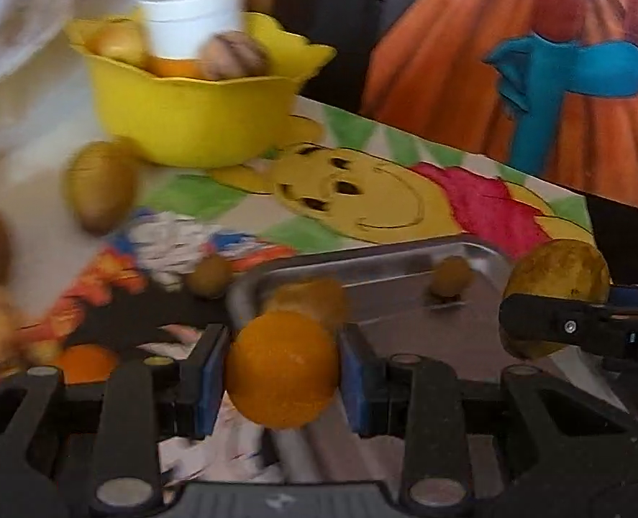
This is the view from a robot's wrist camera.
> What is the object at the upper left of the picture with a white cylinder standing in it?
It is a yellow bowl with a wavy rim.
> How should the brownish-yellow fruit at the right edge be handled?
Grip it gently to avoid bruising it.
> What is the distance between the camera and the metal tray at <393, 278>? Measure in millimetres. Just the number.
356
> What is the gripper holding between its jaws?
It is holding a small round orange fruit.
